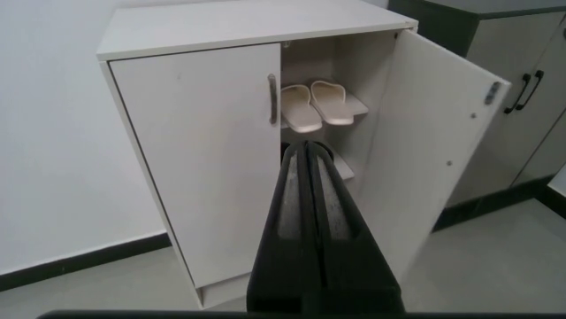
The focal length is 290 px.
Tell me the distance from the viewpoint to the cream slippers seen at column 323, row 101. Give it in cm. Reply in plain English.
Close to 57.0cm.

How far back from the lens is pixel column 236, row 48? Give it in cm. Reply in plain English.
It's 36.4cm away.

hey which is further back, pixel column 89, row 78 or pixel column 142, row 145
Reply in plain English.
Pixel column 89, row 78, by depth.

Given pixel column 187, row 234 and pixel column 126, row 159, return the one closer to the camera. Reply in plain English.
It looks like pixel column 187, row 234 is nearer.

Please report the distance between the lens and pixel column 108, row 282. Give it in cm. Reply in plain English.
About 79.8cm.

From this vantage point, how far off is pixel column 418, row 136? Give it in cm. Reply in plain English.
It's 46.9cm away.

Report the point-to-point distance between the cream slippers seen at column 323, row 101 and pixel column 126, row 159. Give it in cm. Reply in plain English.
46.1cm

